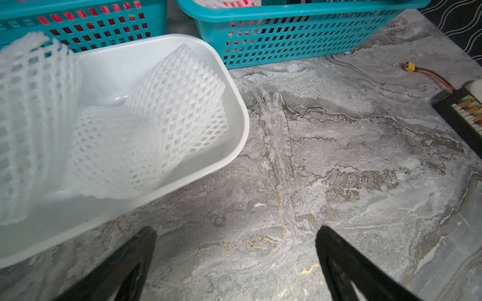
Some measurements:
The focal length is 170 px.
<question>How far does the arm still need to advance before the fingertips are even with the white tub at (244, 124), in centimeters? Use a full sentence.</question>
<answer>Looking down the gripper's axis, the fingertips are behind the white tub at (244, 124) by 9.6 cm.</answer>
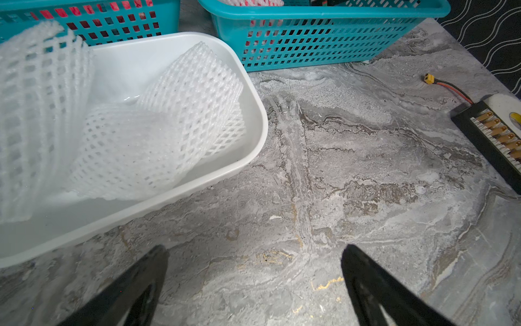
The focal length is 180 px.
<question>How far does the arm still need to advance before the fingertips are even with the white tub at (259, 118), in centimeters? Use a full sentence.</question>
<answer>Looking down the gripper's axis, the fingertips are behind the white tub at (259, 118) by 11.5 cm.</answer>
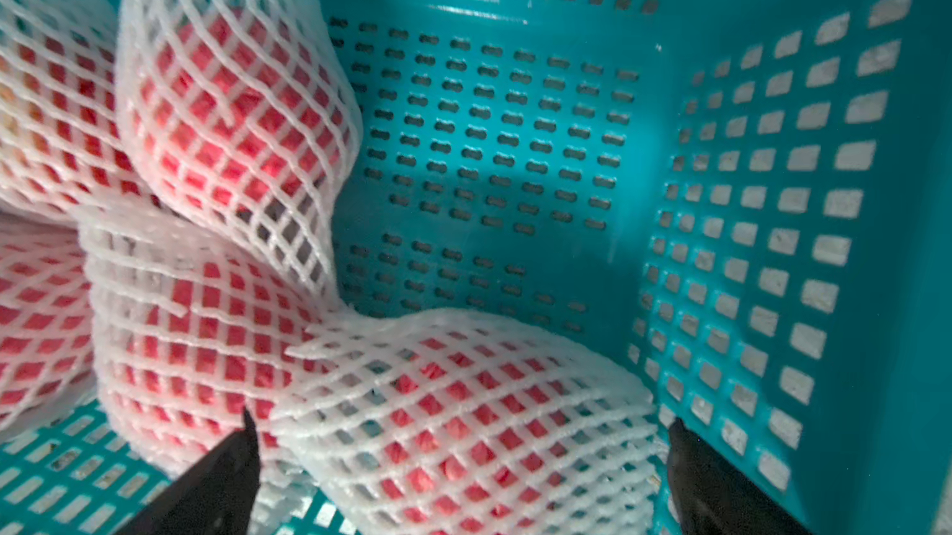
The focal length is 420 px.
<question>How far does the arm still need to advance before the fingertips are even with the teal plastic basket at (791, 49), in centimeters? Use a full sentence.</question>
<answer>Looking down the gripper's axis, the fingertips are behind the teal plastic basket at (791, 49) by 7.0 cm.</answer>
